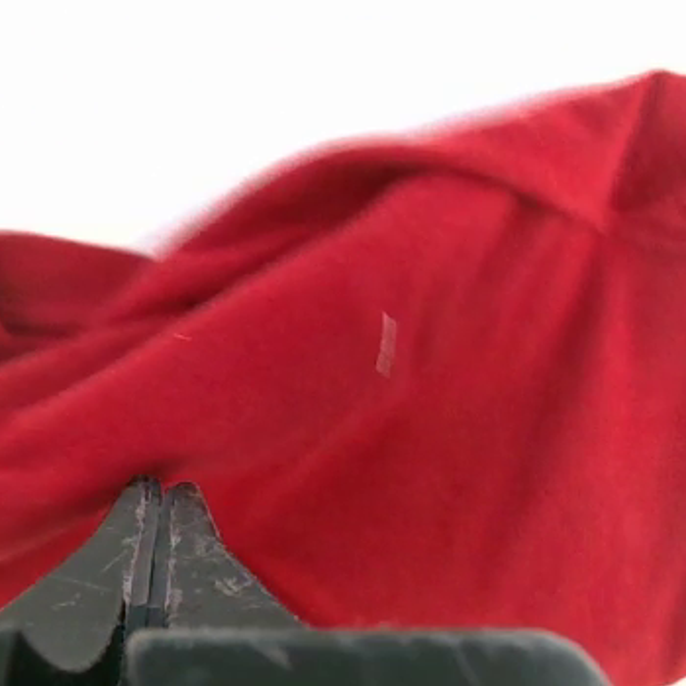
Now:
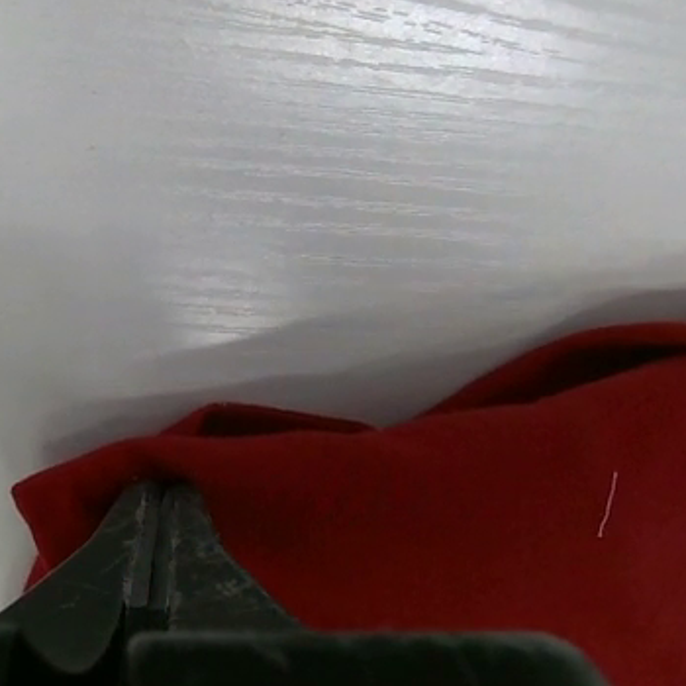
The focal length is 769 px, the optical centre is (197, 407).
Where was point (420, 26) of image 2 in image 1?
out of view
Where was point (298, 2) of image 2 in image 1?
out of view
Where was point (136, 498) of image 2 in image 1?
on the gripper
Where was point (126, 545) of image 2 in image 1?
on the gripper
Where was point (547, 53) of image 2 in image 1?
out of view
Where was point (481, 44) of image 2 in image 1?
out of view
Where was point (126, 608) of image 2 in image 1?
on the gripper
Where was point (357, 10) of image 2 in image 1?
out of view
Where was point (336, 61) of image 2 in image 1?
out of view
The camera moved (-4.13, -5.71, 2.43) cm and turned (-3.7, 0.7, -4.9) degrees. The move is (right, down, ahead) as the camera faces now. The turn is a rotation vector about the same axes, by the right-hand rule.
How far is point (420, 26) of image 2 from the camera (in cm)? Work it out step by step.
Match in image 1: out of view, so can't triangulate
Estimated depth ≈ 12.7 cm
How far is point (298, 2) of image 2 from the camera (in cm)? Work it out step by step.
Match in image 1: out of view, so can't triangulate
Estimated depth ≈ 12.2 cm
